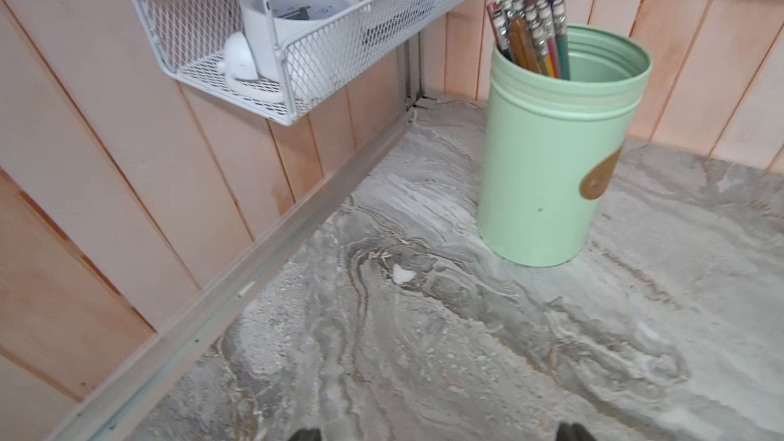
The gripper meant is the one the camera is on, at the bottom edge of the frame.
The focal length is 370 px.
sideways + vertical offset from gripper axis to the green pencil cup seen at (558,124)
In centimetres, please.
7.7 cm to the right and 4.0 cm up
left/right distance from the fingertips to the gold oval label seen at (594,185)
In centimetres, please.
11.6 cm to the right
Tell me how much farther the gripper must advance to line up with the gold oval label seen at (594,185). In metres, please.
Approx. 0.195 m
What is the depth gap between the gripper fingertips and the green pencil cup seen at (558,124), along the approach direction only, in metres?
Approx. 0.179 m
